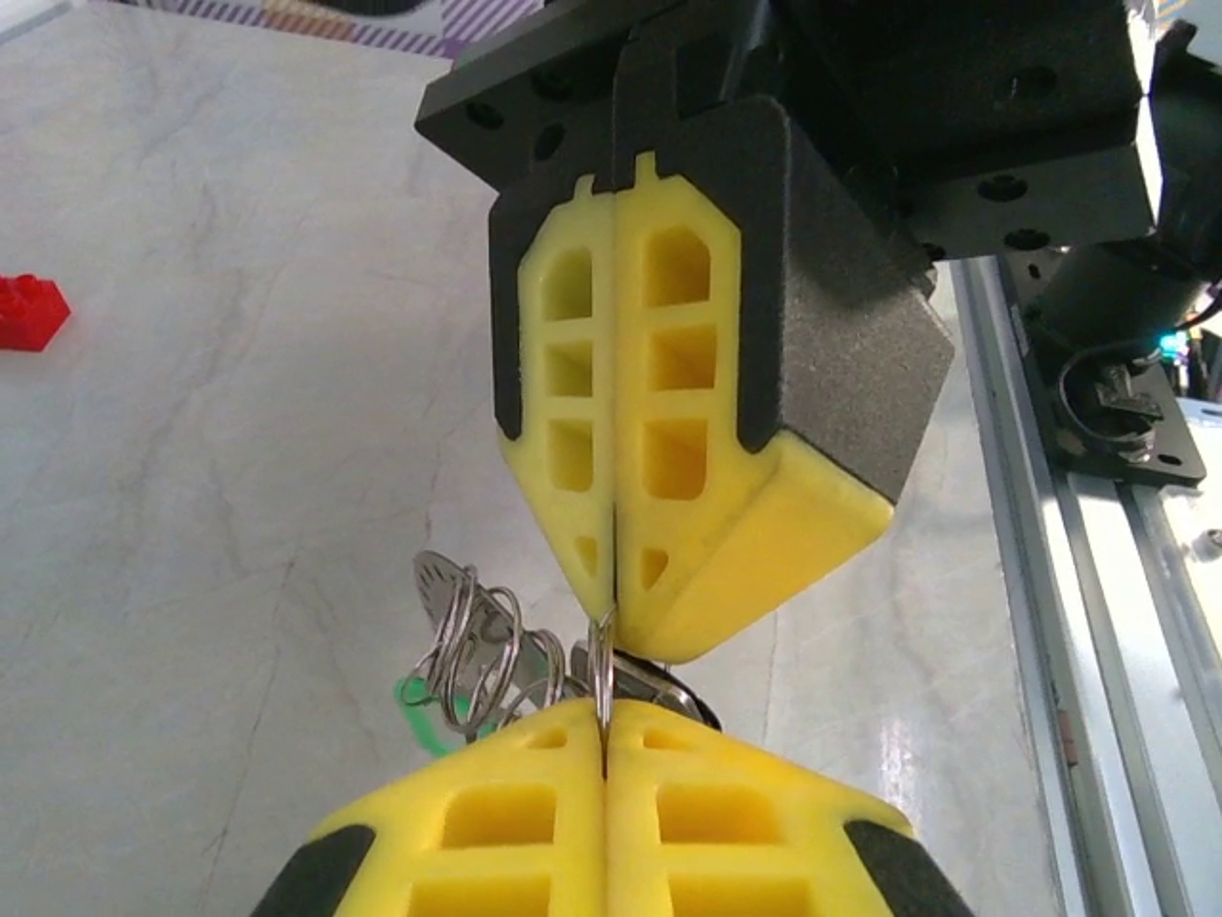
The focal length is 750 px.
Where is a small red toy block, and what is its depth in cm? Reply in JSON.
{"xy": [35, 310], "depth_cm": 35.1}
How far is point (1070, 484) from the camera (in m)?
0.35
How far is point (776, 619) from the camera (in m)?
0.29
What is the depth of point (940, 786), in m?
0.25
